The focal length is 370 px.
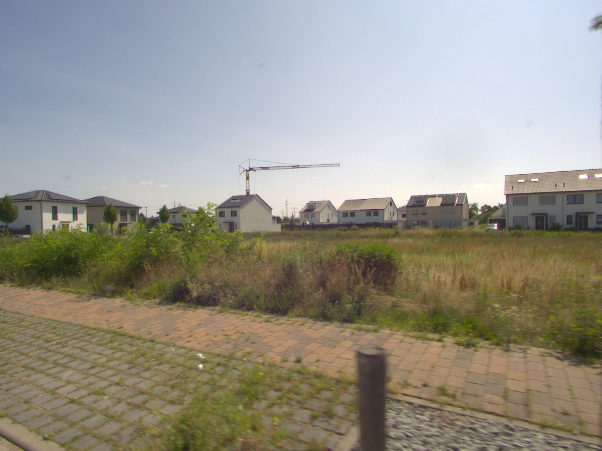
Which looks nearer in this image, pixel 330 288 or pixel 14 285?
pixel 330 288

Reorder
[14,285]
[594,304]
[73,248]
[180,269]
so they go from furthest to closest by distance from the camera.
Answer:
[73,248] > [14,285] > [180,269] > [594,304]

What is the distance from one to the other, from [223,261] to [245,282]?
159cm

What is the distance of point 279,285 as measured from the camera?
6665mm

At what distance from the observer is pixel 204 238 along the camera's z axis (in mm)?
10046

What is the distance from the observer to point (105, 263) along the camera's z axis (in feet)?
30.8

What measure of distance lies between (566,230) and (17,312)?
205 feet

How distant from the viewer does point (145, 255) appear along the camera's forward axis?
8681mm

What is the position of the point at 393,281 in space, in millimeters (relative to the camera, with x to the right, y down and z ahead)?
(1693, 987, 6774)

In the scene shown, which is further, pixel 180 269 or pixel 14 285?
pixel 14 285

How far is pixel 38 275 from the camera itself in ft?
33.8

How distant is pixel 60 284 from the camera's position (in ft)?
29.7

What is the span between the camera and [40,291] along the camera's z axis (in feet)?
28.1

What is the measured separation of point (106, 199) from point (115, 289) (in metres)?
77.9

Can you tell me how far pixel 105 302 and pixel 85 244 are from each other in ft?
13.5

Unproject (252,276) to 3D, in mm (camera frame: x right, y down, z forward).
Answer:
(-911, 923, 6852)

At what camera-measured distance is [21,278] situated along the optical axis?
33.7 ft

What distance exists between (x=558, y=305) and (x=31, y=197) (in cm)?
7164

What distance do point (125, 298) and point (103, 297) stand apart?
0.55 meters

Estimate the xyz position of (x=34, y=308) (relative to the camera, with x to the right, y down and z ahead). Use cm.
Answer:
(-495, 149, 674)

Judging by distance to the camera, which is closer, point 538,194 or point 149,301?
point 149,301

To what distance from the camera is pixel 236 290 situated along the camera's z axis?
272 inches

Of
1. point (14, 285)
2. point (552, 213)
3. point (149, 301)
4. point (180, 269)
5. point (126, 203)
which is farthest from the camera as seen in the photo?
point (126, 203)
